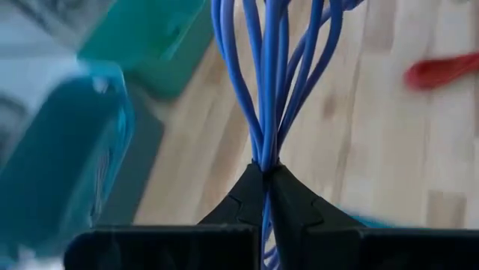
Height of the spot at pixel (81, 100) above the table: 67 millimetres
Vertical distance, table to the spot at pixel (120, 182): 40 millimetres
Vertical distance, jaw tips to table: 212 millimetres
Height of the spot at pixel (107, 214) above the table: 40 millimetres
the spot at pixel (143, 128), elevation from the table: 36 millimetres
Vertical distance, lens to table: 316 millimetres
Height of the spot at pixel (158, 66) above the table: 72 millimetres
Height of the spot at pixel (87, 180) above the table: 0 millimetres
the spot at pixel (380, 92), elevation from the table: 0 millimetres
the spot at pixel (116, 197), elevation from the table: 35 millimetres
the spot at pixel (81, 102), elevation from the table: 64 millimetres
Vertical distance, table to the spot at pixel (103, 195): 64 millimetres
